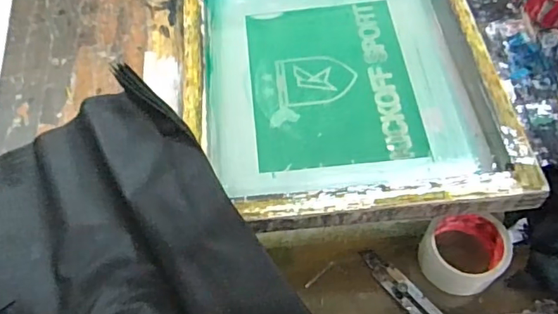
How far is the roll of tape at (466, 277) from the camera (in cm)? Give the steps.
Opposite edges: (417, 253), (513, 253)
Actual size ≈ 11.2 cm
Size in the image = 513 - 417 = 96 px
Focal length ≈ 500 px
Distance from the camera = focal length * actual size / size in the image = 500 * 11.2 / 96 = 58.3 cm
